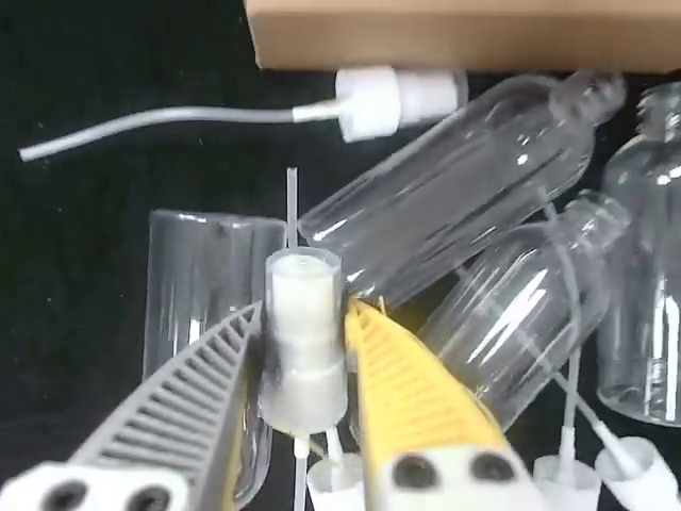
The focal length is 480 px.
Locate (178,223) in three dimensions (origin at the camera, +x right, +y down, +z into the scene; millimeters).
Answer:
(-57, -10, 182)

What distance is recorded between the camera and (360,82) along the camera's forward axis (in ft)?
0.555

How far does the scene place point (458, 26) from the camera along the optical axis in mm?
141

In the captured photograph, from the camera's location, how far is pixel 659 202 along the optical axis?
0.176 meters

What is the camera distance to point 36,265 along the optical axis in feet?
0.627

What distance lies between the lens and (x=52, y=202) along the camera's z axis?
188mm

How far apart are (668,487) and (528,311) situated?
95 millimetres

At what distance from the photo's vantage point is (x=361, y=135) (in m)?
0.175

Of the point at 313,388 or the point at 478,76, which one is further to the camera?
the point at 478,76

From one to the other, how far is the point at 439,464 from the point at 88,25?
19.7cm

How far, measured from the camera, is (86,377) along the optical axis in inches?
7.51

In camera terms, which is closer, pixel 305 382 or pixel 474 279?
pixel 305 382

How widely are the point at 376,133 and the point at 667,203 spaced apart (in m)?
0.109

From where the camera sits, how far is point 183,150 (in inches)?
7.28

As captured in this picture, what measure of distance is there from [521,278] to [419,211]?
0.042m

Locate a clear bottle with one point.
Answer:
[197,282]

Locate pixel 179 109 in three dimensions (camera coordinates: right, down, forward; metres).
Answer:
(-0.058, -0.054, 0.185)

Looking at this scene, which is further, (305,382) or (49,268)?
(49,268)
